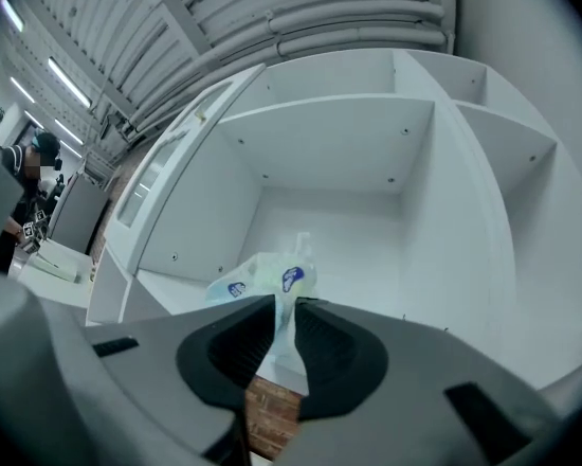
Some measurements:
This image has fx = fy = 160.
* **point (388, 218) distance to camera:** 334 mm
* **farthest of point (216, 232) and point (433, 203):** point (216, 232)
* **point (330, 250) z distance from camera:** 354 mm
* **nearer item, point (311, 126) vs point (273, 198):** point (311, 126)
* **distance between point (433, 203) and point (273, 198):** 371 mm
